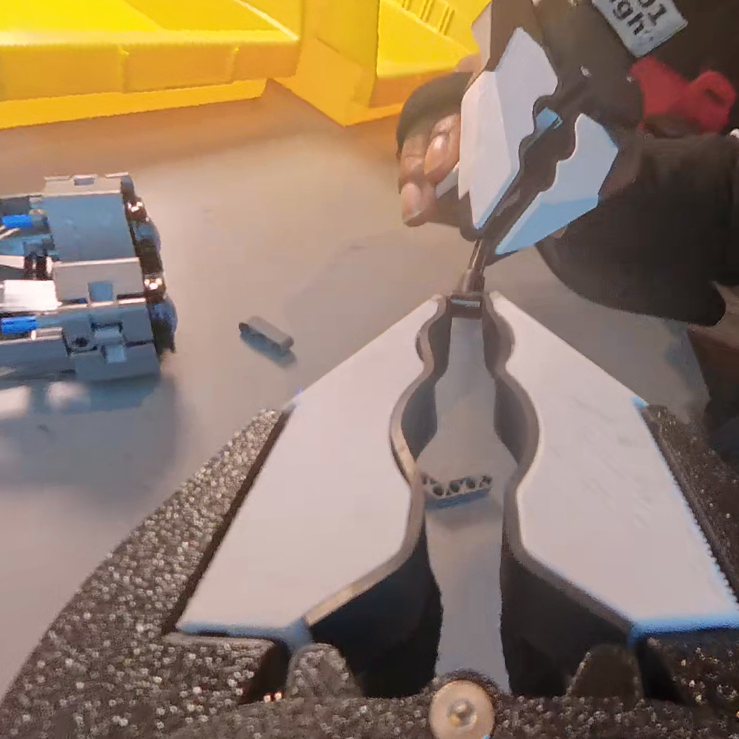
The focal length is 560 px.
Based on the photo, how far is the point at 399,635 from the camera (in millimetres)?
78

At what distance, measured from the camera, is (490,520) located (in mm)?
232

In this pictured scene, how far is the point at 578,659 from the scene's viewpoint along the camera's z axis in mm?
68

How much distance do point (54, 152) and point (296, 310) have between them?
0.148 metres

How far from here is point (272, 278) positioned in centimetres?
30.0

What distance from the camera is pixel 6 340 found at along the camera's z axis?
0.659 ft

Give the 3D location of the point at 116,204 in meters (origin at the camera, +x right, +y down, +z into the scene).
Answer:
(-0.088, -0.061, 0.228)

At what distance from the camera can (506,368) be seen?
105 millimetres

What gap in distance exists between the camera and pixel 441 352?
0.393 ft

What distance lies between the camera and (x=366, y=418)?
9.6cm

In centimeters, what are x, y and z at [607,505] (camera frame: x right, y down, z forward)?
(3.4, 1.9, 7.4)

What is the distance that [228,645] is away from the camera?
0.218ft

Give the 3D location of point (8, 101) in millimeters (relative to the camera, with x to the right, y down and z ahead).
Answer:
(-165, -128, 305)
